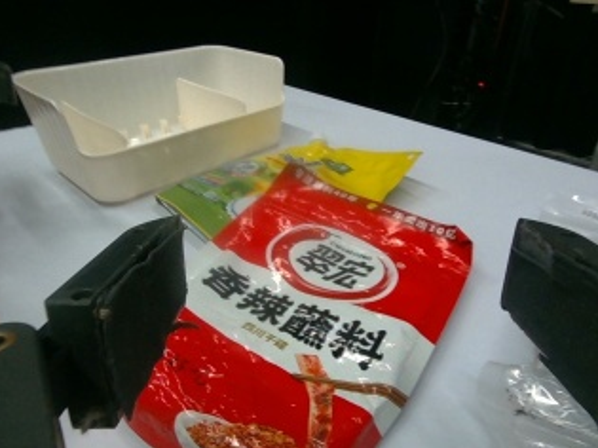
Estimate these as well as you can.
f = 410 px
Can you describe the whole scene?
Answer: A red and white food packet with Chinese writing lies on a white table, partly covering a yellow and green packet. Behind them is an off-white plastic bin, and some clear plastic packaging is on the right. Dark gripper fingers reach in from both sides, and the background is mostly black.
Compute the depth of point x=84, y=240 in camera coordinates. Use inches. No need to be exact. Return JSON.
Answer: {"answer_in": 12}
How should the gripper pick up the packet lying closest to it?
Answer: Grip it gently but firmly by an edge, without squeezing hard enough to burst it.
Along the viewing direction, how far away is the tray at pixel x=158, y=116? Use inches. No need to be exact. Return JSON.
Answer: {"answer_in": 19}
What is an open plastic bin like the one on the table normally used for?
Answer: It is normally used for storing and organizing small items.
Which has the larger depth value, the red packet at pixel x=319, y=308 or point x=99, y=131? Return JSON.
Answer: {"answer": "point x=99, y=131"}
